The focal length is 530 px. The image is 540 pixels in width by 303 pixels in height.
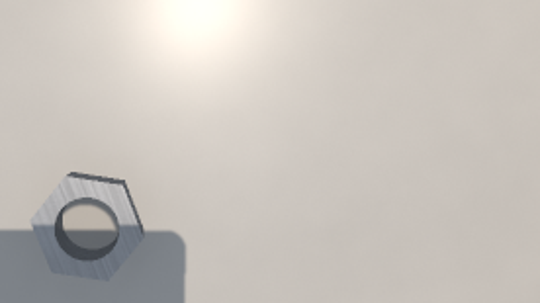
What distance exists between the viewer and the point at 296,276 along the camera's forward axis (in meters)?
0.196

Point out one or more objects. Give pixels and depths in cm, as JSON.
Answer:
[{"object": "nut", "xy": [73, 253], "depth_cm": 16.5}]

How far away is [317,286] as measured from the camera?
0.648 feet

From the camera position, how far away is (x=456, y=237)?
20.9 cm

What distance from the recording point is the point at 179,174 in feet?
0.604

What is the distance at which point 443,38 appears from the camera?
7.99 inches
